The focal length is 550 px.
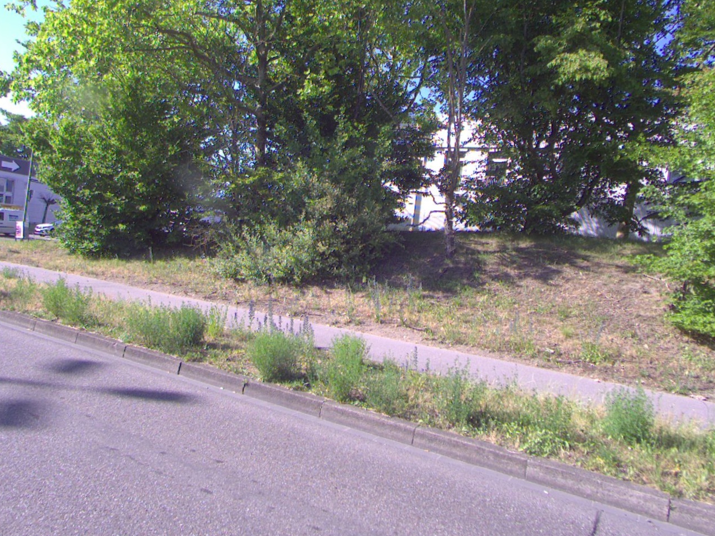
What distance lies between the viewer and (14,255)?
16.7 meters

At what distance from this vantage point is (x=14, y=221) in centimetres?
3627

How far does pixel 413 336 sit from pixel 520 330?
5.91 ft

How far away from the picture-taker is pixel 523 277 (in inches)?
478

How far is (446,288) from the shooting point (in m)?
11.9

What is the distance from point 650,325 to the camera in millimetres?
9824

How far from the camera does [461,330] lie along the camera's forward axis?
32.9 ft

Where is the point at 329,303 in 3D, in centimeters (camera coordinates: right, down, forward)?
(-58, 68, 1122)

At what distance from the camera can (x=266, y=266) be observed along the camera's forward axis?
12635 millimetres

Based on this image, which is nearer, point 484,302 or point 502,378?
point 502,378

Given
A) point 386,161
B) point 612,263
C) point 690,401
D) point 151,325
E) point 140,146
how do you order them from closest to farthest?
point 151,325
point 690,401
point 612,263
point 140,146
point 386,161

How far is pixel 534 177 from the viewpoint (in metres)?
14.9

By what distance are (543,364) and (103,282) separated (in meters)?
10.1

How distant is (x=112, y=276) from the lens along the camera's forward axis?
13793 mm

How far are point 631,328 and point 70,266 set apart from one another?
1336 cm

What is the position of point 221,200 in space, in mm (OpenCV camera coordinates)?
(-3409, -1625, 13541)

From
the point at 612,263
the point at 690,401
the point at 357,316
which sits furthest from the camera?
the point at 612,263

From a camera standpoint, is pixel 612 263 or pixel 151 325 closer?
pixel 151 325

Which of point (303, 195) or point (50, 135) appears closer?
point (303, 195)

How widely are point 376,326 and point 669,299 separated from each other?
17.7ft

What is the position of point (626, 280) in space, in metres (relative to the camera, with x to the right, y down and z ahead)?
(5.42, 0.24, 11.48)

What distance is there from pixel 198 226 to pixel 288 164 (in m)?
3.89

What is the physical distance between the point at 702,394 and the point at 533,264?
5238 millimetres
